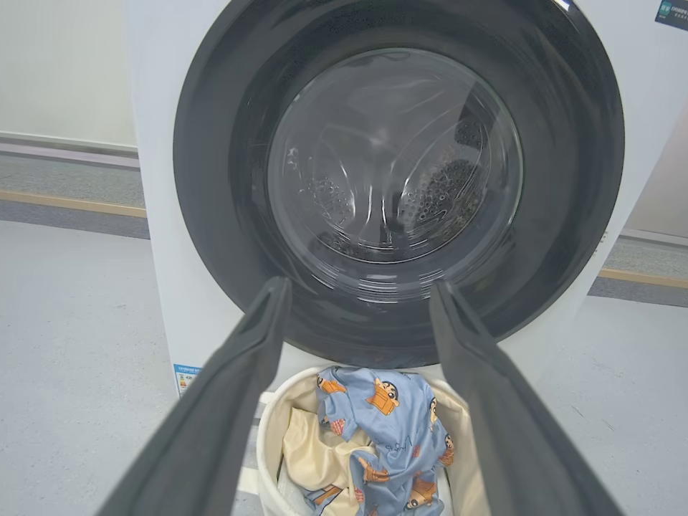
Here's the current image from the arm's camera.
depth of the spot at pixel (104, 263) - 111.8 centimeters.
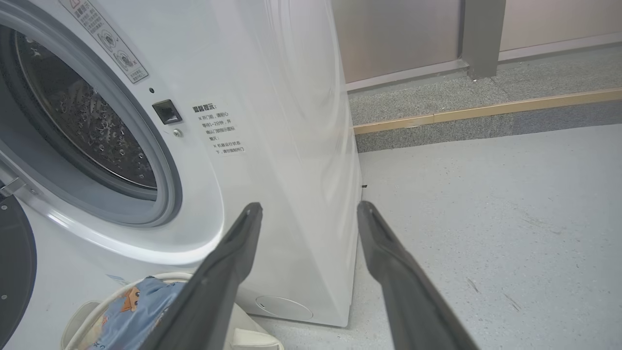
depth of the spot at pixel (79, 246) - 50.2 centimeters.
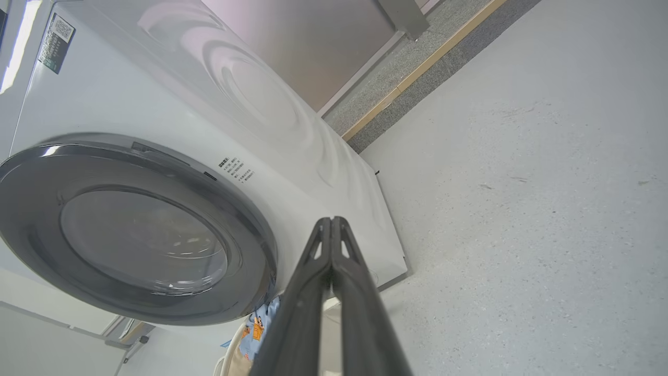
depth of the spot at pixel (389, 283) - 62.9 centimeters.
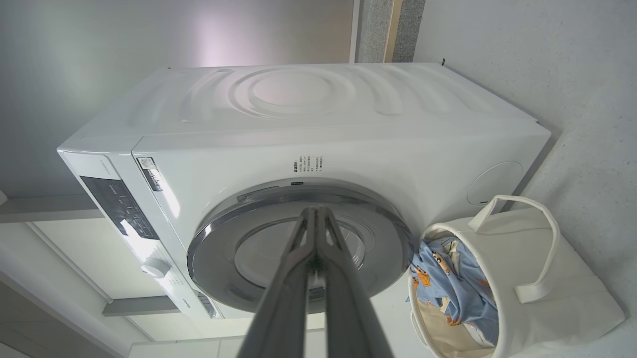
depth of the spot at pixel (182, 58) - 112.2 centimeters.
